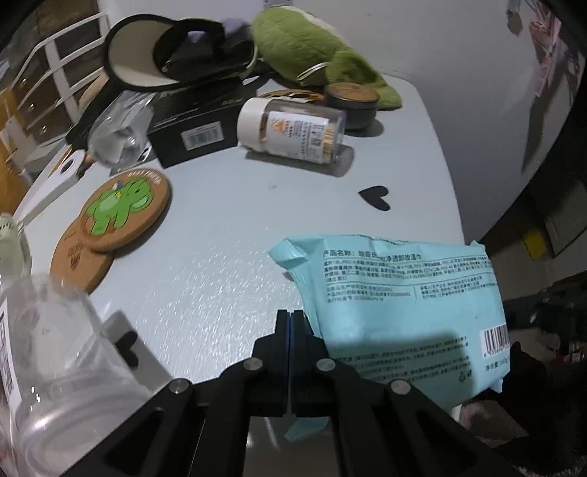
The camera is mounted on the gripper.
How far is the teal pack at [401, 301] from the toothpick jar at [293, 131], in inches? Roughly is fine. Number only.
5

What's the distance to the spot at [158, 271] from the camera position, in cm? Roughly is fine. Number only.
13

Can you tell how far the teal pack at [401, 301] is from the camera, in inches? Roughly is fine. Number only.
4

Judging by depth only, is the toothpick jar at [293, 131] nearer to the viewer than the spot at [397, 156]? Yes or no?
Yes.

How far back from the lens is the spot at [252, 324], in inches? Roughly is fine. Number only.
5

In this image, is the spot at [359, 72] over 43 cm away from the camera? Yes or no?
No.

